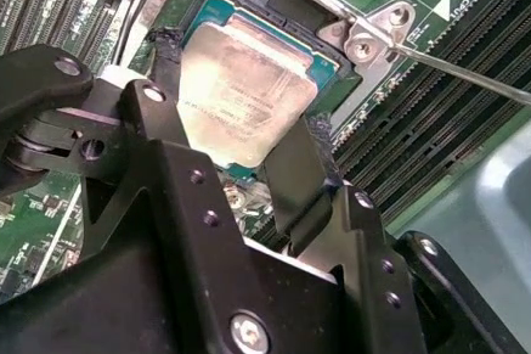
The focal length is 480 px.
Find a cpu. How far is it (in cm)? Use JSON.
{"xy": [246, 95], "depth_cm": 14.7}
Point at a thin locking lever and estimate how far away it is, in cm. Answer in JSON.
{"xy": [490, 84], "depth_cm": 10.8}
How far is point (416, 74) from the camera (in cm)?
15.2
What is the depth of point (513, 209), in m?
0.155
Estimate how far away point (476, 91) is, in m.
0.154
